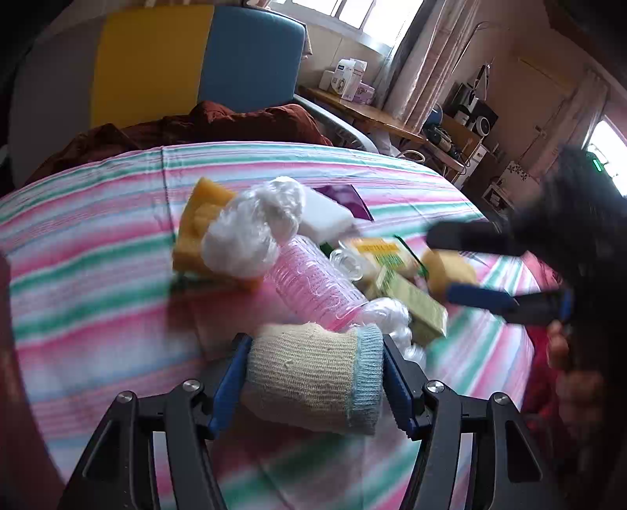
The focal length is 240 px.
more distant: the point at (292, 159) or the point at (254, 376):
point at (292, 159)
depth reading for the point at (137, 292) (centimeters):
13.6
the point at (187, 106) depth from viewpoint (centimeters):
56.6
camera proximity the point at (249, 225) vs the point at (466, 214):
point at (249, 225)
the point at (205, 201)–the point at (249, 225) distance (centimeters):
4.4
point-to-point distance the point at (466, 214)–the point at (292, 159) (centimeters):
44.6
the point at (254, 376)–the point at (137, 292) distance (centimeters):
11.0
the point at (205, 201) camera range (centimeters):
12.7
